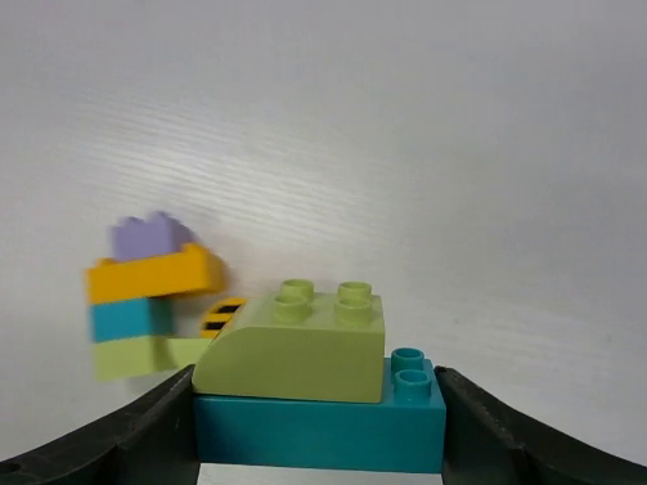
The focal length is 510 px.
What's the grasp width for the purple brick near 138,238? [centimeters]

2 cm

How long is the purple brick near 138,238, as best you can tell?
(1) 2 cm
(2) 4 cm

2

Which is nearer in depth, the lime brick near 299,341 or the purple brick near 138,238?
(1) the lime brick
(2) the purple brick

1

